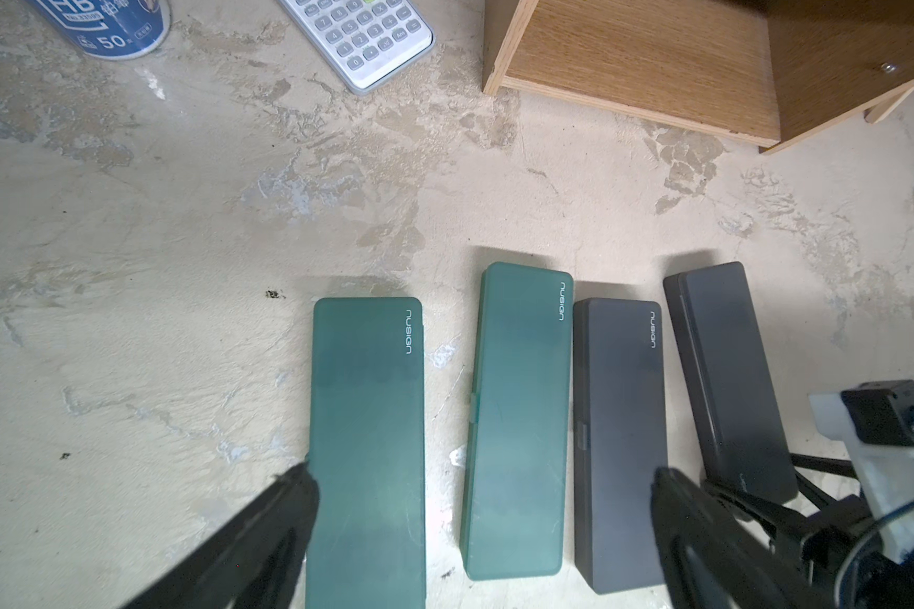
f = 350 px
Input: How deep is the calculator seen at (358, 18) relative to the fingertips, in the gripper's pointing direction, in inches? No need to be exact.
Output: Looks like 10 inches.
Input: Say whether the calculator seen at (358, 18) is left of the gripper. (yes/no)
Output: Yes.
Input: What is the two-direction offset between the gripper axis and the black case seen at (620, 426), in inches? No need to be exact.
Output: The gripper should go 4 inches right and 5 inches down.
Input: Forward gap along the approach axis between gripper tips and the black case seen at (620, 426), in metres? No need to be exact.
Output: About 0.13 metres along the axis.
